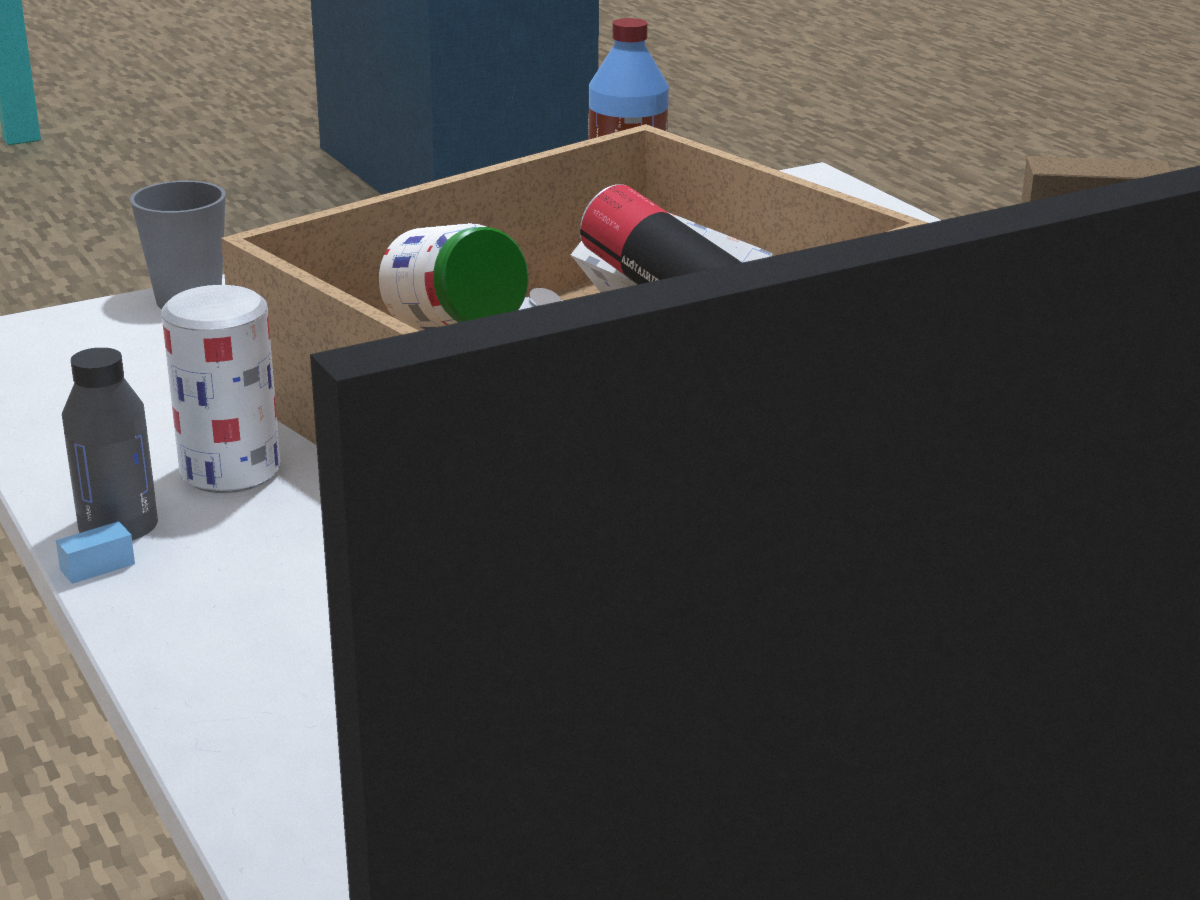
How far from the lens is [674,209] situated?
1.471 meters

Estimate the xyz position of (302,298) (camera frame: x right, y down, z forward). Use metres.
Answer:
(-0.196, -0.100, 1.186)

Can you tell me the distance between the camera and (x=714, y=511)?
58.7 centimetres

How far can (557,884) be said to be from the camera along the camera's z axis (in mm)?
623

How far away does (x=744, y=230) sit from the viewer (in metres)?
1.417

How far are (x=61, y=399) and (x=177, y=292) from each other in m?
0.164

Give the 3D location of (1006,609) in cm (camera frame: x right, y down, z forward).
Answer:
(15.4, 6.0, 68.4)

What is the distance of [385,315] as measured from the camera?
3.712ft

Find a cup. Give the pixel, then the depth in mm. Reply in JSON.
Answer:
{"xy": [180, 235], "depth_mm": 1391}

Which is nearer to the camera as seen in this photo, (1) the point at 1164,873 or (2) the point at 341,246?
(1) the point at 1164,873

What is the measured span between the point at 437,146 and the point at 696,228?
2163 mm

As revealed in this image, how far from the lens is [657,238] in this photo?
1230mm

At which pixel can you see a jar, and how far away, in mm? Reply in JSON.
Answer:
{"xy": [452, 275], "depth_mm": 1197}

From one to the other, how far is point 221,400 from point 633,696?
60.1cm

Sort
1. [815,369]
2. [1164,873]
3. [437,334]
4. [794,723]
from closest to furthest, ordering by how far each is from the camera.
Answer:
[437,334], [815,369], [794,723], [1164,873]

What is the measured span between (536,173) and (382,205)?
5.75 inches

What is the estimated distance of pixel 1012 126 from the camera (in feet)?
13.523

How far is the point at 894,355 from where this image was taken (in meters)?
0.599

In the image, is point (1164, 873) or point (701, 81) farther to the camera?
point (701, 81)
